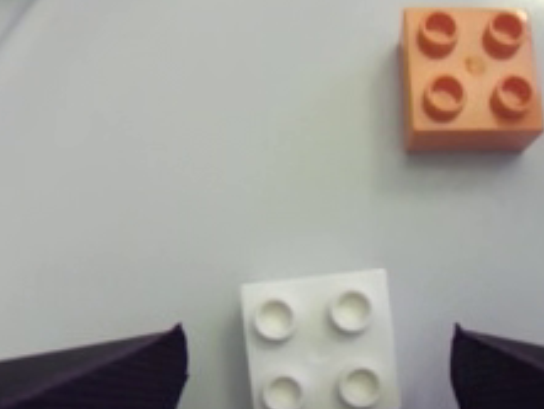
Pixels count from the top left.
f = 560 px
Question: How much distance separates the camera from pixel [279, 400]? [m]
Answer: 0.113

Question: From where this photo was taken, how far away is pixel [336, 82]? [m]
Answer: 0.143

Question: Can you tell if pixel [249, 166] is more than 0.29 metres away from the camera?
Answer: No.

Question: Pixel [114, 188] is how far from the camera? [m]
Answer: 0.147

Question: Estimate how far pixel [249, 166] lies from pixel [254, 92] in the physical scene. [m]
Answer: 0.020

